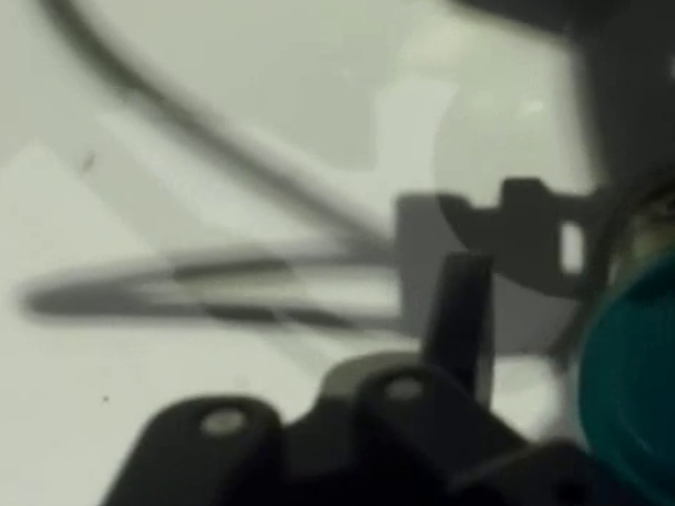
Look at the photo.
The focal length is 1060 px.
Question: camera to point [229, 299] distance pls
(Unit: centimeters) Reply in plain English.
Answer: Its depth is about 23.3 cm.

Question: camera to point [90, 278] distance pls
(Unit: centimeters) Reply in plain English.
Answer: Its depth is about 23.8 cm.

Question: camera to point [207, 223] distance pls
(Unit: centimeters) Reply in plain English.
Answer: Its depth is about 22.6 cm.

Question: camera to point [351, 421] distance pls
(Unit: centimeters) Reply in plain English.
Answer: Its depth is about 11.9 cm.

